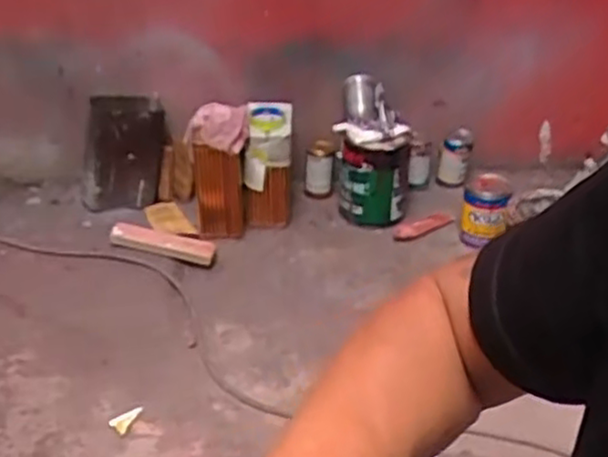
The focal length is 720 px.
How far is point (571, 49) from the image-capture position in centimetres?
173.0

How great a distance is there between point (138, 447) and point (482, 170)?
110.7 centimetres

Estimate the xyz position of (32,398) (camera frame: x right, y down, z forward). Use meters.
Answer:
(-0.434, 0.271, 1.134)

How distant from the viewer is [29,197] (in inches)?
68.47

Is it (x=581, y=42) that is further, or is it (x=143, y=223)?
(x=581, y=42)

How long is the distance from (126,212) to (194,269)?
251 mm

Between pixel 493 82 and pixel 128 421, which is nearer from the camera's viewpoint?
pixel 128 421

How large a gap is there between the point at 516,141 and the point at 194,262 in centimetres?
83.6

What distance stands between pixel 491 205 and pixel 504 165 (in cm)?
34.3

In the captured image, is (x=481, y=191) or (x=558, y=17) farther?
(x=558, y=17)

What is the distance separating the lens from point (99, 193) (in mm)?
1614

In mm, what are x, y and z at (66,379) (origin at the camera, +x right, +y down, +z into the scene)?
(-392, 249, 1176)

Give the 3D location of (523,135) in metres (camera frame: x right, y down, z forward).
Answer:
(0.529, -0.224, 1.783)

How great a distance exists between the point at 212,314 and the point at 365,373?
1006 mm

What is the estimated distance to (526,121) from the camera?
5.816 ft

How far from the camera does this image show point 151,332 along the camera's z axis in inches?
51.17

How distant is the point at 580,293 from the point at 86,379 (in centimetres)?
99.8

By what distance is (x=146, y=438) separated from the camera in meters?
1.069

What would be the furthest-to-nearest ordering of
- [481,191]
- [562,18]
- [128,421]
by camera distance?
[562,18], [481,191], [128,421]

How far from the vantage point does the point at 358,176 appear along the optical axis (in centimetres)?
162.5

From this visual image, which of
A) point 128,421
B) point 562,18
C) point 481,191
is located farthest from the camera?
point 562,18

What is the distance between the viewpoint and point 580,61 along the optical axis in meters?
1.739

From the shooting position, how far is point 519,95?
1.744m
